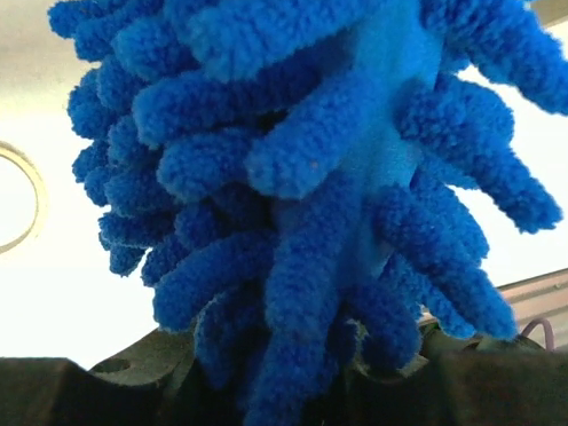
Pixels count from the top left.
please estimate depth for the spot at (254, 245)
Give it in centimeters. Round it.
It's roughly 8 centimeters from the lens.

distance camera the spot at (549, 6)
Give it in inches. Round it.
I'd estimate 19 inches.

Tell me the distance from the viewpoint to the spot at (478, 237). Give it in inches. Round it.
Close to 4 inches.

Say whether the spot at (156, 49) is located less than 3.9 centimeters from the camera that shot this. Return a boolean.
False

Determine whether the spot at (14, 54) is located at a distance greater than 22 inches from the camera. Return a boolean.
False

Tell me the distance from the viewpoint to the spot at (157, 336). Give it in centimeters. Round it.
Depth: 9 centimeters.

